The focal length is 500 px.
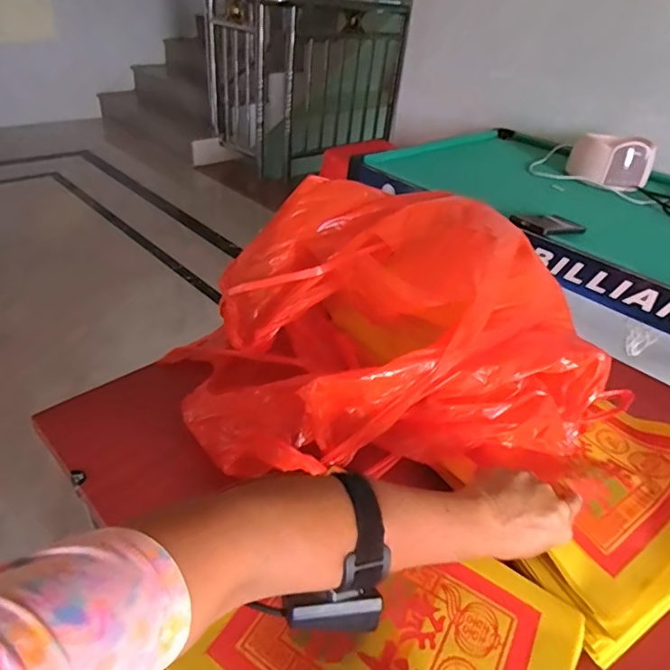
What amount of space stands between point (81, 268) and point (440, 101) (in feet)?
4.292

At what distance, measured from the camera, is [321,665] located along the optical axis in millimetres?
376

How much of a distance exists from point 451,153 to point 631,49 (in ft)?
1.819

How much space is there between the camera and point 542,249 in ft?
2.784

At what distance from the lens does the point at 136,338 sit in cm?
154.5

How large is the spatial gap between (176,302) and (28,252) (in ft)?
1.835

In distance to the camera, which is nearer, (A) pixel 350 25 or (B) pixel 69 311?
(B) pixel 69 311

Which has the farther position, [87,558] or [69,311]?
[69,311]

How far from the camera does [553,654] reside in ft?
1.304

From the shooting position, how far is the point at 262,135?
276.1 centimetres

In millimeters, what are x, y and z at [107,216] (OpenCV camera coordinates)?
(-988, -514, 2170)

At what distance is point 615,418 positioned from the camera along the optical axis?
595 millimetres

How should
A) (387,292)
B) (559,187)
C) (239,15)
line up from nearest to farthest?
(387,292) < (559,187) < (239,15)

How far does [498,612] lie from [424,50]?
1578 mm

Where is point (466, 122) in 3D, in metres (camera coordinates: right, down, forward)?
(0.421, -0.681, 1.605)

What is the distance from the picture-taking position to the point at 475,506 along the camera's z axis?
1.320ft

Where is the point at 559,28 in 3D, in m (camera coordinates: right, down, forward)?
(0.612, -0.837, 1.367)

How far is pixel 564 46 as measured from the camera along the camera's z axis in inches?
54.31

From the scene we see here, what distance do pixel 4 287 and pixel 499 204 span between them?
4.967 ft

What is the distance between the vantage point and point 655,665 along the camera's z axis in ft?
1.377

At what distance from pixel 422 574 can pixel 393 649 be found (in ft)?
0.225

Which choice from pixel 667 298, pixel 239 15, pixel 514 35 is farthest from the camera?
pixel 239 15

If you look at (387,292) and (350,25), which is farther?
(350,25)
